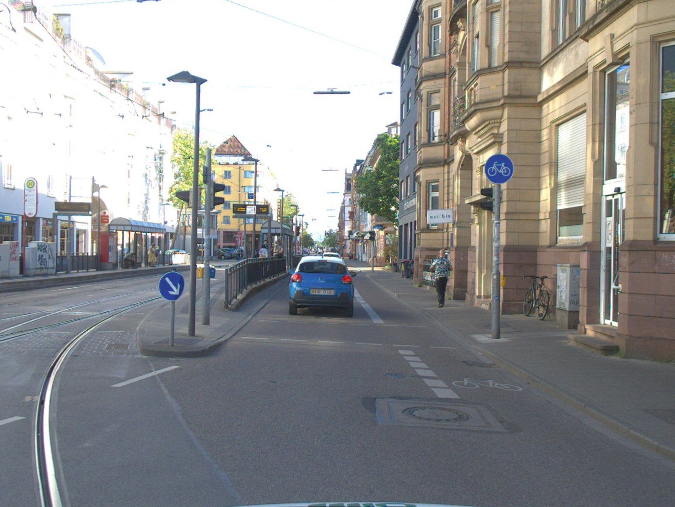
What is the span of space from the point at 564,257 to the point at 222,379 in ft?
34.4

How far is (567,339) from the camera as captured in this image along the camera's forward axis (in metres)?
11.5

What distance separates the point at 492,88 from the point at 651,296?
9.79 m

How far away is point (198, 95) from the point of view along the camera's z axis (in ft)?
39.3

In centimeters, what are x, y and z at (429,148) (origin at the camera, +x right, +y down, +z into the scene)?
(435, -476, 3234)

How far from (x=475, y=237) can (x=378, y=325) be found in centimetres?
865

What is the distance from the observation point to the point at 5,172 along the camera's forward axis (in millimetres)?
41655

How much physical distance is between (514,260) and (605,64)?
7.13 metres

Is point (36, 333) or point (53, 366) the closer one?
point (53, 366)

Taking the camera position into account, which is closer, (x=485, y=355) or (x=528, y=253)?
(x=485, y=355)

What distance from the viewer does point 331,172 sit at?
60.9m

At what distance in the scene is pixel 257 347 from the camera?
9.93 m

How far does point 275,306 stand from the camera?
19200mm

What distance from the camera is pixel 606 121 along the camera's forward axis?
12.4 m

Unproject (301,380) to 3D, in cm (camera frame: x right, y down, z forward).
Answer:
(-38, 129, 723)

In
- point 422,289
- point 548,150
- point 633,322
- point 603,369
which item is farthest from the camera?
point 422,289

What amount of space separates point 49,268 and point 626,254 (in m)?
25.6

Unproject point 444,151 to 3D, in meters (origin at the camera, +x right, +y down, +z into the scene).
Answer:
(4.97, -4.49, 31.69)

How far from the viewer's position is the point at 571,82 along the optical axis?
16.3 m

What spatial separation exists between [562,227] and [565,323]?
3584 millimetres

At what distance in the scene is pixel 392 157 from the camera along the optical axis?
62102 millimetres

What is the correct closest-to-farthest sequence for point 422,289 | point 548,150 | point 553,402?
1. point 553,402
2. point 548,150
3. point 422,289

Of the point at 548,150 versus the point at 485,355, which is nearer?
the point at 485,355
